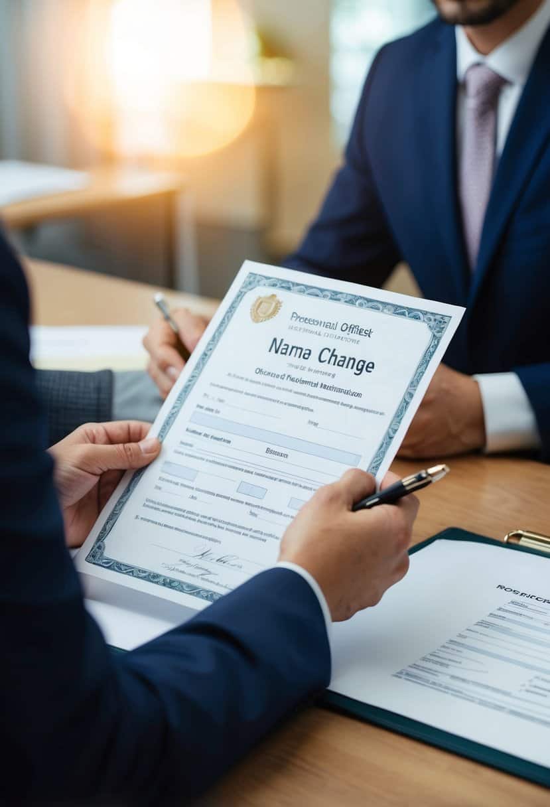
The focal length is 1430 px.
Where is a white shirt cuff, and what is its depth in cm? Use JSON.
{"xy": [507, 413], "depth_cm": 159.7}
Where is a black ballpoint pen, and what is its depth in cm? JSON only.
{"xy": [403, 488], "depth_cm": 117.4}
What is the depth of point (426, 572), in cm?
129.2
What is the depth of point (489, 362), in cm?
194.6
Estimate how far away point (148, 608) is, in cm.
123.2
